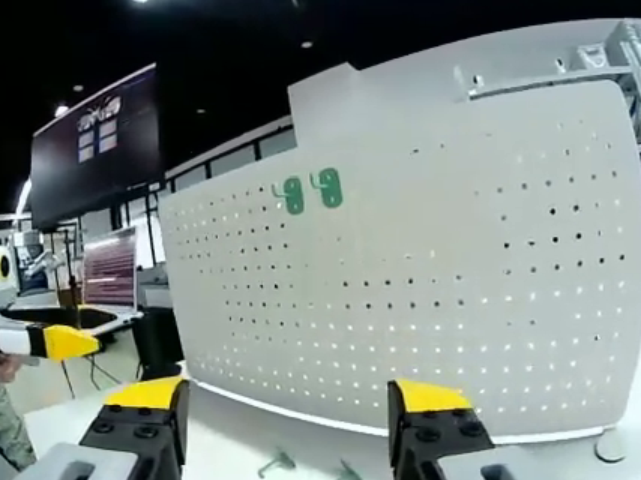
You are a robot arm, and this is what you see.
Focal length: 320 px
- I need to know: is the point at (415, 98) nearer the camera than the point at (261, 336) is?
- Nope
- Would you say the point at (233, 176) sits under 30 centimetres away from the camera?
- Nope
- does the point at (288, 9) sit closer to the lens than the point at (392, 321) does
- Nope
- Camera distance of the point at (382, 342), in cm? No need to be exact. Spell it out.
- Thirty-four centimetres
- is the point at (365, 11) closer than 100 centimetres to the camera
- Nope
